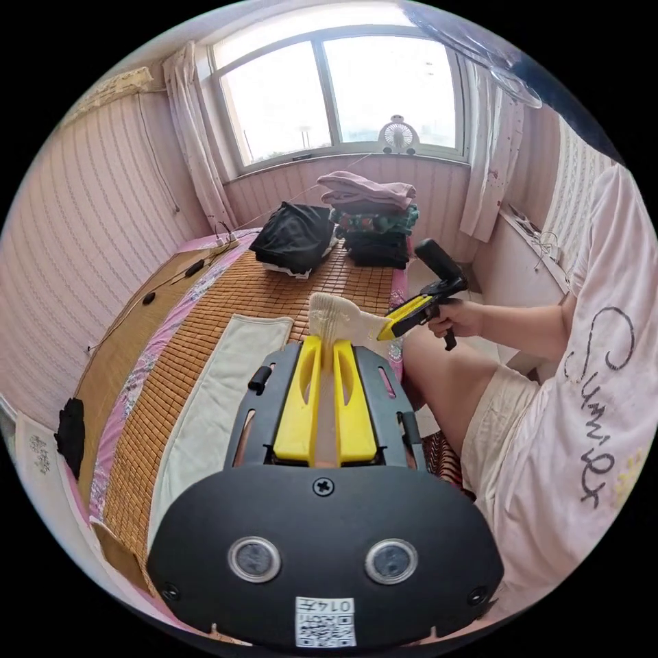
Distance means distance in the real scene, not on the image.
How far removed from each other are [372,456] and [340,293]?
65.0 cm

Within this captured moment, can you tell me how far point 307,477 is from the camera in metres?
0.048

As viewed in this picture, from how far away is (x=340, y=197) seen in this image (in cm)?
61.2

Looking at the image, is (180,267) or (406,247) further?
(180,267)

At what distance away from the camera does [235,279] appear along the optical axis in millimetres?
867

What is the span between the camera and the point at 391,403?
0.078 m

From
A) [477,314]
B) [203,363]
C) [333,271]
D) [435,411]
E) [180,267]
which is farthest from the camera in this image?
[180,267]

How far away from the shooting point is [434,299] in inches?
10.97

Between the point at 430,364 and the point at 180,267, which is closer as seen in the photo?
the point at 430,364

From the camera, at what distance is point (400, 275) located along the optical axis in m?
0.715

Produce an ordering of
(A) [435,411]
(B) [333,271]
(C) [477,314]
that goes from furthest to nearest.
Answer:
(B) [333,271] → (A) [435,411] → (C) [477,314]

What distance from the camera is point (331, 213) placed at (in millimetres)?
716

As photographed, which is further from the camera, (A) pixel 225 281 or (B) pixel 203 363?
(A) pixel 225 281

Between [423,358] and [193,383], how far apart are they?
27.68 inches

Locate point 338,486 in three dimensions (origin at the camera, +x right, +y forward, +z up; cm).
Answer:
(0.2, 4.6, -4.4)

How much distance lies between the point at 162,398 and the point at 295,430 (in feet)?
2.500

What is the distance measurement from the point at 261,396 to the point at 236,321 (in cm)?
68.0

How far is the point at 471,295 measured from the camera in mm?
1365

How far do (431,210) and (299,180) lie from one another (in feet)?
3.809

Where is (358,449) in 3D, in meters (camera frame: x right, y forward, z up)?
(0.009, 0.062, -0.041)

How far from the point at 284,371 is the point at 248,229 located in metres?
1.587

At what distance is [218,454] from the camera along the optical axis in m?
0.388

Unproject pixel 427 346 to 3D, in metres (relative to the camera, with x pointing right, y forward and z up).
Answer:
(0.240, 0.452, -0.027)
